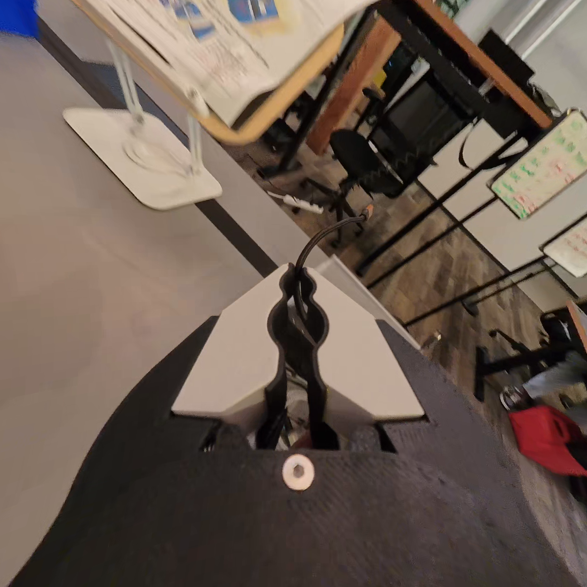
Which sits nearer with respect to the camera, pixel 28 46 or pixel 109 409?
pixel 109 409

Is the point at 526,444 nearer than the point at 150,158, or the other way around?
the point at 150,158

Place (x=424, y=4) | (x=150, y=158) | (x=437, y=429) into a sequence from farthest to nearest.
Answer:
(x=424, y=4) > (x=150, y=158) > (x=437, y=429)

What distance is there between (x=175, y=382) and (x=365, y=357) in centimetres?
5.5

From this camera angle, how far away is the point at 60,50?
0.498 metres

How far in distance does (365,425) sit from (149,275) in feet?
1.218

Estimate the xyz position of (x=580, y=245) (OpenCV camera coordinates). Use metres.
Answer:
(1.186, -0.200, 1.057)

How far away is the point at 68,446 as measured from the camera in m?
0.239

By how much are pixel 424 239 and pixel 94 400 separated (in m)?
3.310

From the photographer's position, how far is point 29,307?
27.7 cm

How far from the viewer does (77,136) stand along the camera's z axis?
1.374ft

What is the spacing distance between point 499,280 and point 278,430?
1.477 metres

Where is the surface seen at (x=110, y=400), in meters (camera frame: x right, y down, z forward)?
(-0.189, 0.110, 0.271)

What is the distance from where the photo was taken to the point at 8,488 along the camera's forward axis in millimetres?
211

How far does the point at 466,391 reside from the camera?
6.178ft

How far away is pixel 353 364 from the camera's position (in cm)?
7.7

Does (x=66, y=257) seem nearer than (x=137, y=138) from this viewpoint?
Yes

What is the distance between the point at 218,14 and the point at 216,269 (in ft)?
1.082

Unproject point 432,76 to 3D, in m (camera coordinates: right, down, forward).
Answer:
(0.865, -1.348, 1.602)

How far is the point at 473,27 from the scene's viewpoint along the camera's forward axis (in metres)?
2.617

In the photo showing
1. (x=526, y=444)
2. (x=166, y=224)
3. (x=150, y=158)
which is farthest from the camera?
(x=526, y=444)

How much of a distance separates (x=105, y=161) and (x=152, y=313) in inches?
10.80

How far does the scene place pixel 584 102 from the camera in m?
2.779
